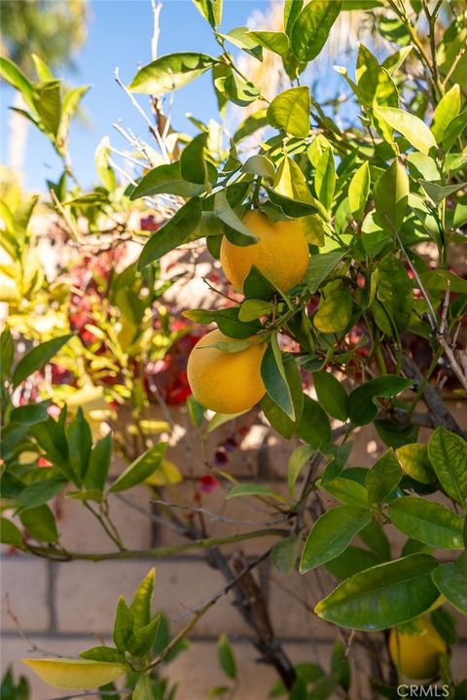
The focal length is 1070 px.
Okay, and how long is the green leaf located at [382, 595]? Answer in cm. ~9.5 cm
width of the green leaf located at [382, 595]? Answer in cm. ~5.0 cm
